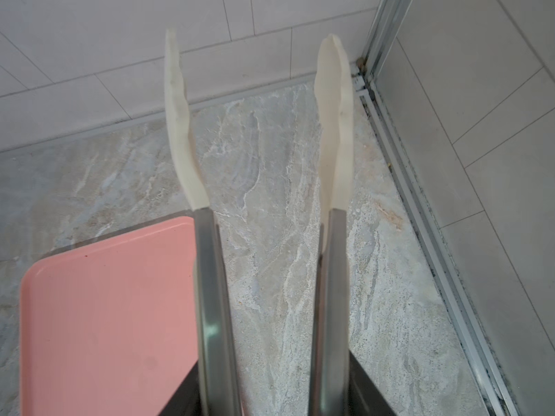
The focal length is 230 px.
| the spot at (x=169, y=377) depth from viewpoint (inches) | 12 |
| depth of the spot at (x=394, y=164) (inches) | 16 |
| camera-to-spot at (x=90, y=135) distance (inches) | 16 |
